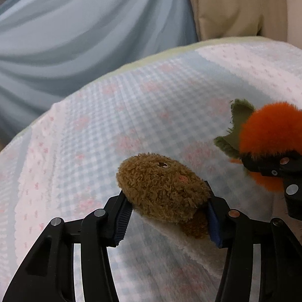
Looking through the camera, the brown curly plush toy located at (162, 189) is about 9.5 cm away.
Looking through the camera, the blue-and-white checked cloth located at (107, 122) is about 27.3 cm away.
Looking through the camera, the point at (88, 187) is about 19.5 cm away.
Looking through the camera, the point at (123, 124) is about 25.5 cm away.
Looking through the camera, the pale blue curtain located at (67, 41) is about 45.0 cm away.
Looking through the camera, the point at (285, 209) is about 10.0 cm away.
